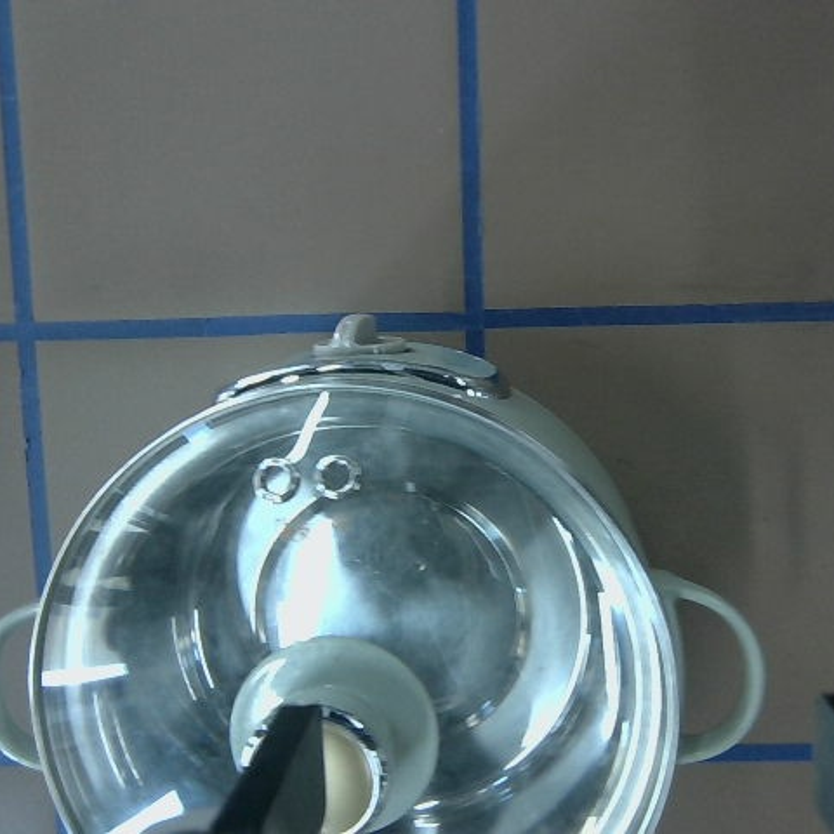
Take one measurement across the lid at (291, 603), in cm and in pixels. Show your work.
Real span ≈ 22.8 cm
Edge pixels: (44, 603), (657, 603)
Span in pixels = 657 − 44 = 613 px
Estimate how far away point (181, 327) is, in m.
0.425
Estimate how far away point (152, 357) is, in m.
0.427
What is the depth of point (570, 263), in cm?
41.6
